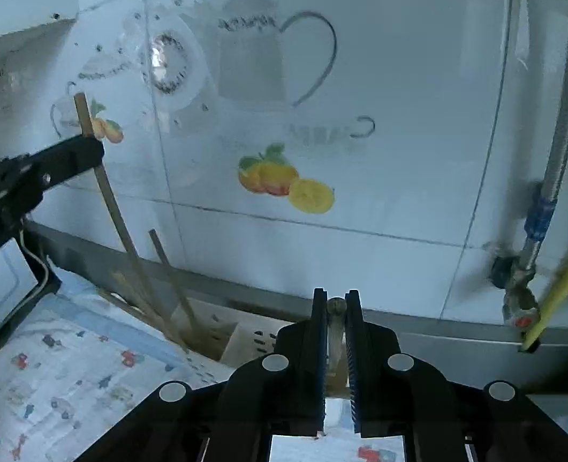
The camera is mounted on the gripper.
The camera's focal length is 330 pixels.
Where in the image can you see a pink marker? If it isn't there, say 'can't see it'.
can't see it
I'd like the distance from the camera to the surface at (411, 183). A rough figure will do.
Estimated at 27 cm.
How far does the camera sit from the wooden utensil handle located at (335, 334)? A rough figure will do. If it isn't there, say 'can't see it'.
I'd say 12 cm.
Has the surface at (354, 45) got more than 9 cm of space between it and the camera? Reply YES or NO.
YES
